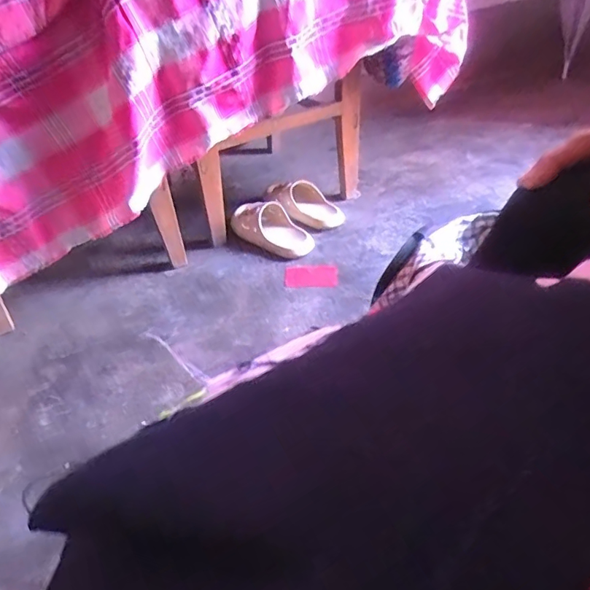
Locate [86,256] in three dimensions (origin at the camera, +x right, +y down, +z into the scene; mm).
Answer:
(-441, -82, 1061)

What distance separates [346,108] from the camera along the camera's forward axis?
3.485ft

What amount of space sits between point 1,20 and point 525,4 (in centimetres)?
158.2

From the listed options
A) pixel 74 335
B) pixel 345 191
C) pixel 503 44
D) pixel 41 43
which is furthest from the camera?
pixel 503 44

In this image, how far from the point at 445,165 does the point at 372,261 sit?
1.480 feet

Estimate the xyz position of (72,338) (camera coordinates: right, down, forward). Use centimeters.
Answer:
(-39.3, 7.6, 89.1)

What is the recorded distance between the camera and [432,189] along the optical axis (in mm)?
1230

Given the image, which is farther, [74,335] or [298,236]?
[298,236]

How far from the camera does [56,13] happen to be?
2.259ft

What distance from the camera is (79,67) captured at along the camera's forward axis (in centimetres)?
75.1

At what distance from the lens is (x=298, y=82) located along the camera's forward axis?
0.82m

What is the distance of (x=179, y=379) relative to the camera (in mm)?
822

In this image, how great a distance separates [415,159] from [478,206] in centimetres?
26.9

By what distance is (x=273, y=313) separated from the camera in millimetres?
926

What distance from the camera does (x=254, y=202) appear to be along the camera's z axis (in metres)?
1.11

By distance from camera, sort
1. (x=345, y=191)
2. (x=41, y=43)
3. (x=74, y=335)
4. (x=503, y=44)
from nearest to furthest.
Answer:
(x=41, y=43) < (x=74, y=335) < (x=345, y=191) < (x=503, y=44)

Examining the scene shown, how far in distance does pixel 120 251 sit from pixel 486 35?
1353 mm

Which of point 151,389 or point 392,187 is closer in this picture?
point 151,389

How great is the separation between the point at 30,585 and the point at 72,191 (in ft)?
1.84

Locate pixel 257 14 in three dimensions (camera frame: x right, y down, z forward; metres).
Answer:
(-0.057, -0.426, 0.757)

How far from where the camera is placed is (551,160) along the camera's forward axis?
35.3 centimetres

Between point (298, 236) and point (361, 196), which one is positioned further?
point (361, 196)

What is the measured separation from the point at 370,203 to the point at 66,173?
67.6 cm
